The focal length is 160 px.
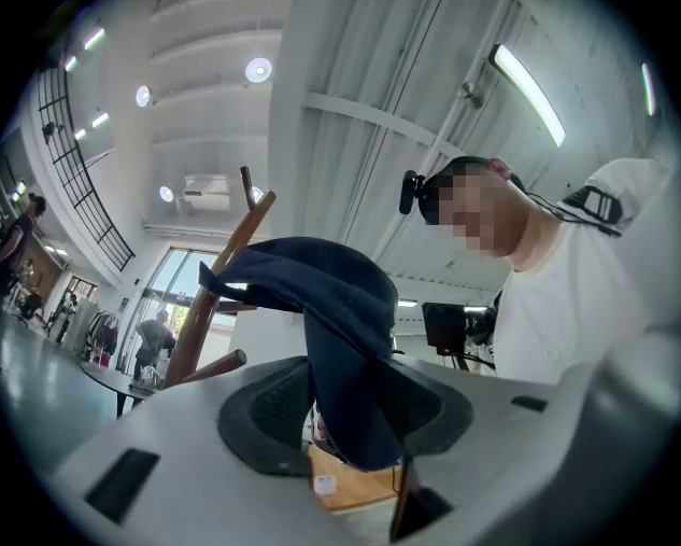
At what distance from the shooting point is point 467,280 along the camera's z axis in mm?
2984

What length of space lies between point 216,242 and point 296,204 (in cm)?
436.7

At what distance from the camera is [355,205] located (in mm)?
1720

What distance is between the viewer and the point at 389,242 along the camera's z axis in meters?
2.166

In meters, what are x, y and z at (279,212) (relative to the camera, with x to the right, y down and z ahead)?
(-0.632, -0.620, 1.558)

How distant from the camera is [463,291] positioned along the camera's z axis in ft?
10.659

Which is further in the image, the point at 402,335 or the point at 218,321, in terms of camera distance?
the point at 402,335

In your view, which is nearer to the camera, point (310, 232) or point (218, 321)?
point (310, 232)

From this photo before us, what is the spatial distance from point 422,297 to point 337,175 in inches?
120.66

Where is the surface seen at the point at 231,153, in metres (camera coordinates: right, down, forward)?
(-2.915, -3.182, 3.282)

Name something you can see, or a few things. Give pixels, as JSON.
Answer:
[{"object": "cap", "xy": [330, 321]}]

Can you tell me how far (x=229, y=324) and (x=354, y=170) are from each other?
15.678ft

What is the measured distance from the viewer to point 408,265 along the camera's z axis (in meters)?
2.563

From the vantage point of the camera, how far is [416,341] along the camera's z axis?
15.140 feet

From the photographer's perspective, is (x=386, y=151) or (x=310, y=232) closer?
(x=386, y=151)

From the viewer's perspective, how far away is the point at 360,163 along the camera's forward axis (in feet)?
4.458

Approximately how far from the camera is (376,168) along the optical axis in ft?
4.574

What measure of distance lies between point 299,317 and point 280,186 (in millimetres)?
3406
